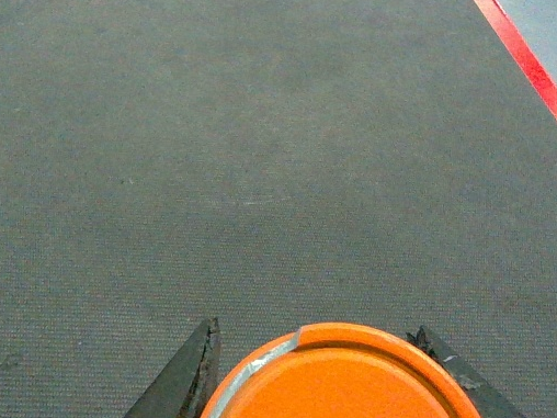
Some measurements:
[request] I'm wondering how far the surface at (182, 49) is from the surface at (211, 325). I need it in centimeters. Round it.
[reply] Close to 37 centimeters.
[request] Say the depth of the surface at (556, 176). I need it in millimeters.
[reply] The depth is 334 millimeters.
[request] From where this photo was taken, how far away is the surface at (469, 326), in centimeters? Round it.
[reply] About 25 centimeters.
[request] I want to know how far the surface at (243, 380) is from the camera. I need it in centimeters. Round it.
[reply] Around 7 centimeters.
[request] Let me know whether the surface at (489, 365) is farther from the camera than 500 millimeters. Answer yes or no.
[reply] No
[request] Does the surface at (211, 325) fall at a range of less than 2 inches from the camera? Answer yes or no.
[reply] No
